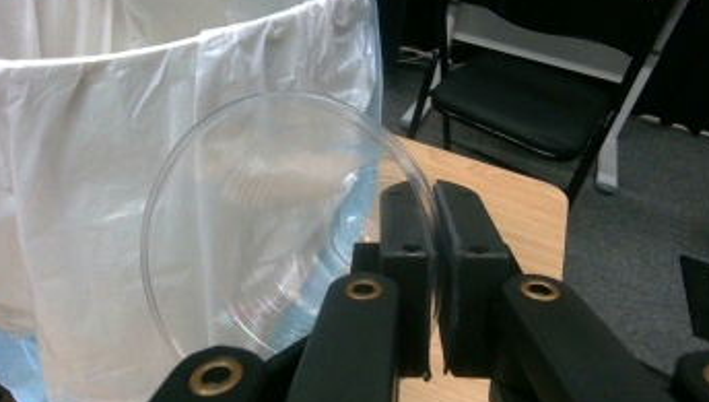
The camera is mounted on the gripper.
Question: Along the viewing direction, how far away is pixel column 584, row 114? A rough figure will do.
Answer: 100 cm

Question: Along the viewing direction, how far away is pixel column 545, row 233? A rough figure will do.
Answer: 44 cm

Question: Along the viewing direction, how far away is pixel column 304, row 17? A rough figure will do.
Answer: 18 cm

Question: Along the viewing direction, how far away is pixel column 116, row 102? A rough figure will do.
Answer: 14 cm

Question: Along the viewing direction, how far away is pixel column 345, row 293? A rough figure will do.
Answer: 7 cm

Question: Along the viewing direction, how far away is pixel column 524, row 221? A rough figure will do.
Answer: 46 cm

